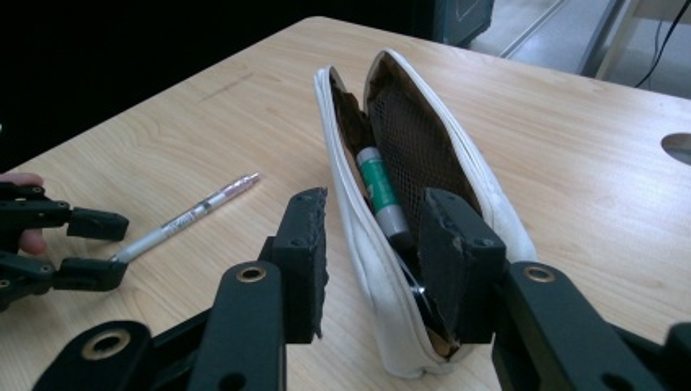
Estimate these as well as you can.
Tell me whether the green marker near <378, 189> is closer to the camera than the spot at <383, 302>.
No
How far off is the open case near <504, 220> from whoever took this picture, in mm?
~148 mm
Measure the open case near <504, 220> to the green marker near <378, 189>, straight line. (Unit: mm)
~132 mm
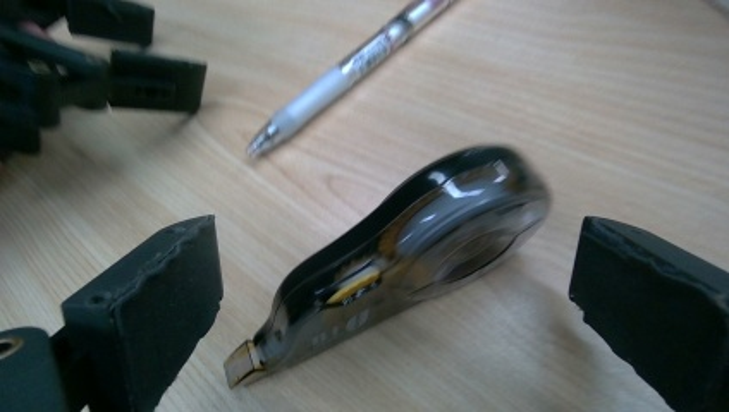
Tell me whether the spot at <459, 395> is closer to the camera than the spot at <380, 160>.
Yes
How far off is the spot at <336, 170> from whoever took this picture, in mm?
~148 mm
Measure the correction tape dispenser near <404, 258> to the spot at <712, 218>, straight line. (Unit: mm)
~98 mm
